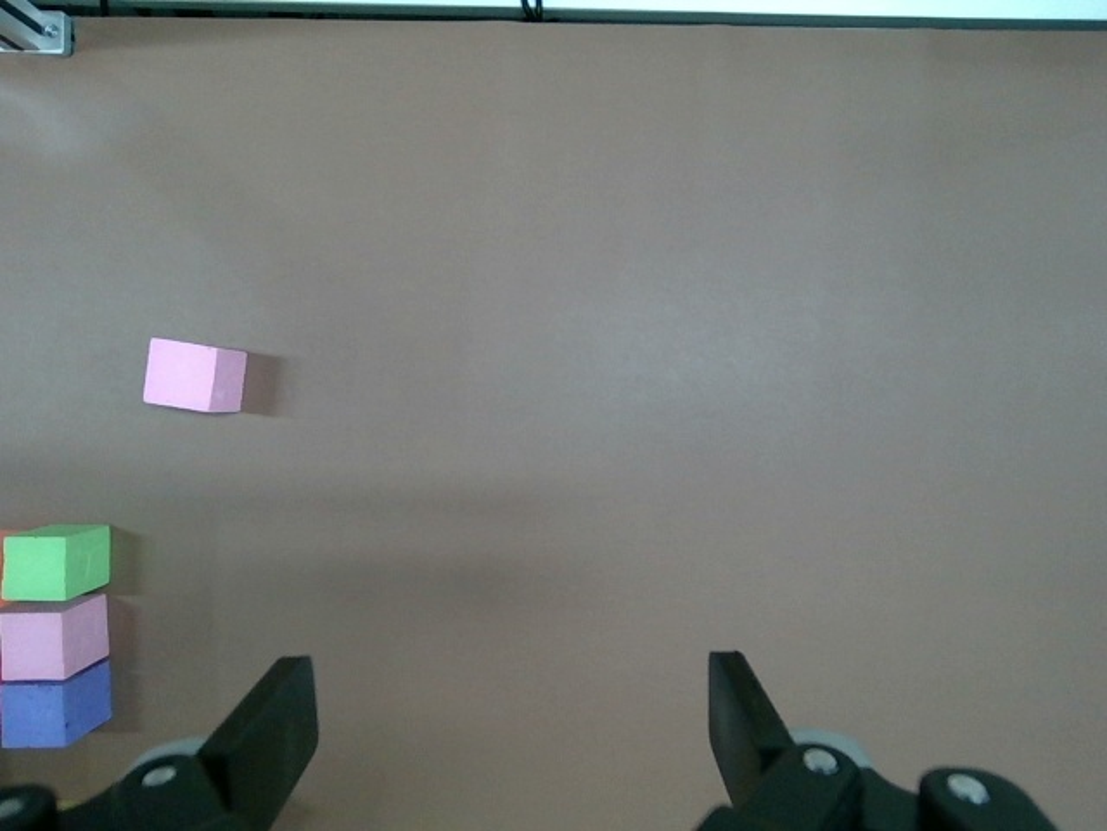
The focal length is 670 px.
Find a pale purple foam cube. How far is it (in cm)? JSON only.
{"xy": [191, 376], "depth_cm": 60.3}
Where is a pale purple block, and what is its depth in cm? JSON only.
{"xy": [47, 639], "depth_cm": 61.3}
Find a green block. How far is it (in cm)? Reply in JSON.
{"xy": [56, 561], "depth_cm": 61.0}
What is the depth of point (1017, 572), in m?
0.64
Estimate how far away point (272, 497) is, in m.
0.66
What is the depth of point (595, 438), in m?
0.65
